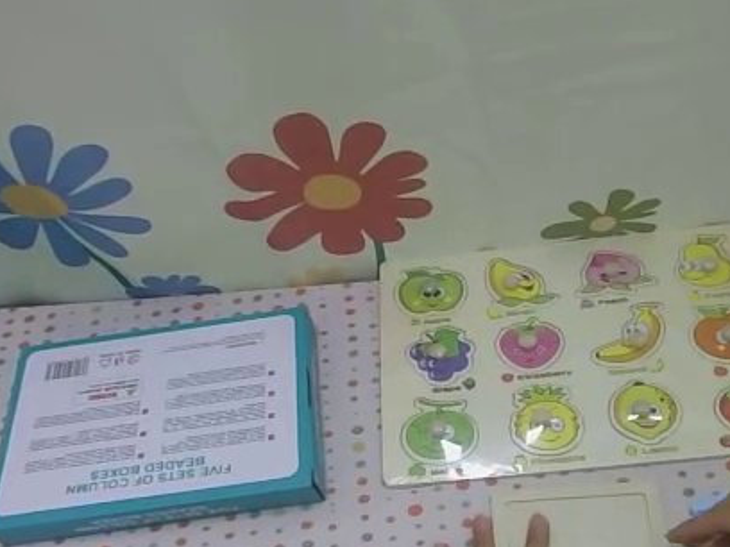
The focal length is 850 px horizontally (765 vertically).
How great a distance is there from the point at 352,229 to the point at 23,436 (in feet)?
0.960

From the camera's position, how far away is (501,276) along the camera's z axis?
0.673 meters

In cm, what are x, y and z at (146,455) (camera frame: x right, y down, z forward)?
(-14.9, 13.9, 58.8)

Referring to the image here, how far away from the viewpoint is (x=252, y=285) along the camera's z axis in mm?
727

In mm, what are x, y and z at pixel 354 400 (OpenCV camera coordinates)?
(-8, 105, 628)

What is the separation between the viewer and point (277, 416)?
58.9cm

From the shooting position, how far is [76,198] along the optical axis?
634 millimetres

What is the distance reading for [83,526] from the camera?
22.69 inches

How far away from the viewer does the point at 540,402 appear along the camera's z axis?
585 mm

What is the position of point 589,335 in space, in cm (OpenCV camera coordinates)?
(16.6, 5.0, 61.6)

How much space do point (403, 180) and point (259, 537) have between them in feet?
0.973

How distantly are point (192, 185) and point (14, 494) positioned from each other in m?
0.265

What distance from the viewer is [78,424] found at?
622 millimetres

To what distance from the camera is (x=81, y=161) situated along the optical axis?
1.973 ft

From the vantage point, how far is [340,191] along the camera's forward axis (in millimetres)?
641
